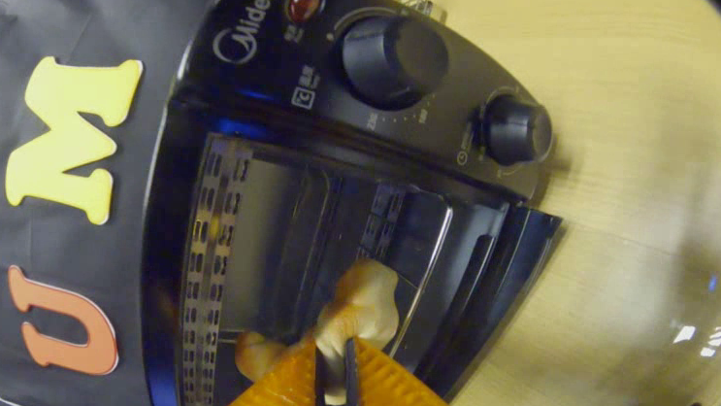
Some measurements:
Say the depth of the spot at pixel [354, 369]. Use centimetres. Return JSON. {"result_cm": 10.2}
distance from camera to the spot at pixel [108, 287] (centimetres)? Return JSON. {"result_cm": 45.2}
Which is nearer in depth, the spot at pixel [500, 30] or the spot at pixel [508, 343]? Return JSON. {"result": "spot at pixel [508, 343]"}
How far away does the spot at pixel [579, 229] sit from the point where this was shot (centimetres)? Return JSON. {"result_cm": 14.2}
